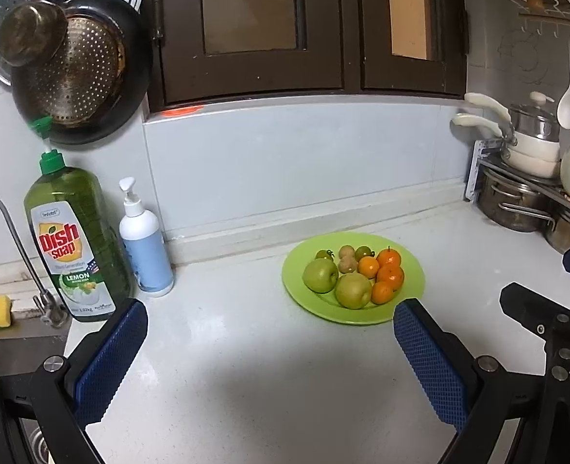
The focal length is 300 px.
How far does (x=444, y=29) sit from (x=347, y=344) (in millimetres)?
739

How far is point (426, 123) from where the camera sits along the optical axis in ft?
1.859

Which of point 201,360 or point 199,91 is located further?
point 199,91

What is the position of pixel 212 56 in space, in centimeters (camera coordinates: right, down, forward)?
(-12.2, -29.7, 43.5)

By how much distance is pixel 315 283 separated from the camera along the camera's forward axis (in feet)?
1.379

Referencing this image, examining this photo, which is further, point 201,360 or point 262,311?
point 262,311

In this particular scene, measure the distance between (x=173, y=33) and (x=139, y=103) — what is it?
0.149m

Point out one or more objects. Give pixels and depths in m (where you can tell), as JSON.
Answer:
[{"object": "tap", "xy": [10, 221]}, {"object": "green dish soap bottle", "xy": [73, 240], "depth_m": 0.308}, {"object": "white pump bottle", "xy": [145, 248], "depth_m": 0.386}]

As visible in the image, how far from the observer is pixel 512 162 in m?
0.533

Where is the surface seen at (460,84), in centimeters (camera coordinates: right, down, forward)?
(47.6, -38.5, 62.9)

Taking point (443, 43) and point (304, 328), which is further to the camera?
point (443, 43)

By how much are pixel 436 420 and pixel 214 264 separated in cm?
42.0

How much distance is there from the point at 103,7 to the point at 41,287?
0.427m

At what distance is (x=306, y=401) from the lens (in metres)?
0.291

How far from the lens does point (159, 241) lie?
0.406 metres

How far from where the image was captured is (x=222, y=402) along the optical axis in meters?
0.288

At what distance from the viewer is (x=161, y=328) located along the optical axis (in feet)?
1.255

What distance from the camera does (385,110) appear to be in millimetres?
519
